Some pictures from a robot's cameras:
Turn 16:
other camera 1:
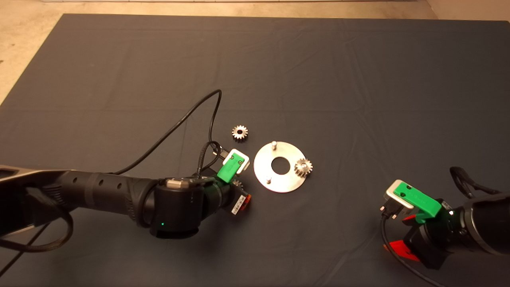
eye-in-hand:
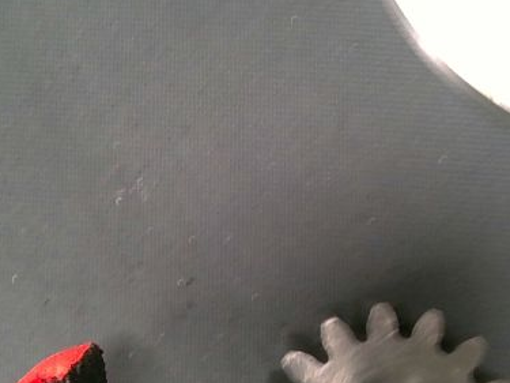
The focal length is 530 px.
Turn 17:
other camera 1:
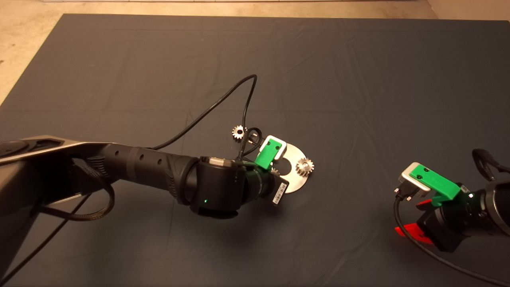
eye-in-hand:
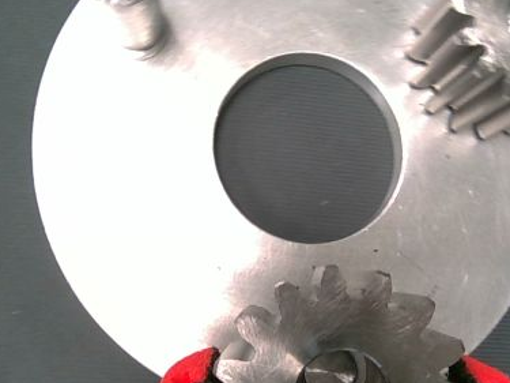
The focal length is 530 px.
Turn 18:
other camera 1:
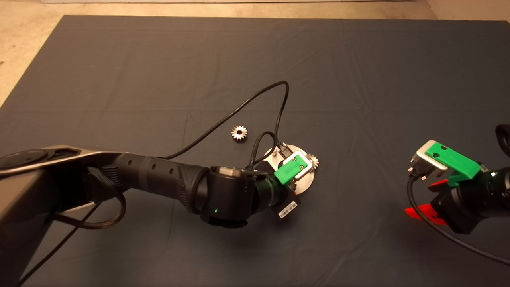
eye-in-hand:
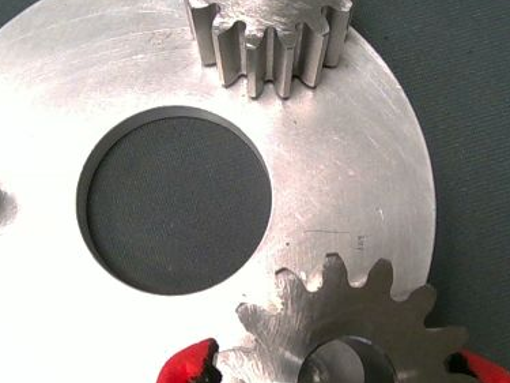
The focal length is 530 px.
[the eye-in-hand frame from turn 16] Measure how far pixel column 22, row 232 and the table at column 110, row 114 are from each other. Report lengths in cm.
3.1 cm
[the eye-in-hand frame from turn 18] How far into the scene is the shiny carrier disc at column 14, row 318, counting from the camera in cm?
12.8 cm
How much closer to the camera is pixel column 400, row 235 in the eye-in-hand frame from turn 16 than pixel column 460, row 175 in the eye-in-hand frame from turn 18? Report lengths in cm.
3.4 cm
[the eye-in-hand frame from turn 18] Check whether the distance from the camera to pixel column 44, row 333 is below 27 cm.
Yep
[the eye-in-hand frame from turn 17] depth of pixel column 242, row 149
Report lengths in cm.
14.4 cm
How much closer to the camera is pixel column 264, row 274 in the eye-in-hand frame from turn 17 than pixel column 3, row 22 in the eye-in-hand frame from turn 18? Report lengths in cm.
2.1 cm
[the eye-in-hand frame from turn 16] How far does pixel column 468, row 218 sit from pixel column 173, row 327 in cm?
6.5 cm
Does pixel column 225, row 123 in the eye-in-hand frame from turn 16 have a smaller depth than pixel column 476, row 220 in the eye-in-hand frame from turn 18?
Yep
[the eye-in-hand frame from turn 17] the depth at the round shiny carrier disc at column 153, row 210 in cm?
13.5 cm
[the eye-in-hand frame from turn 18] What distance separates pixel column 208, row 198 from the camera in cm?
14.0 cm
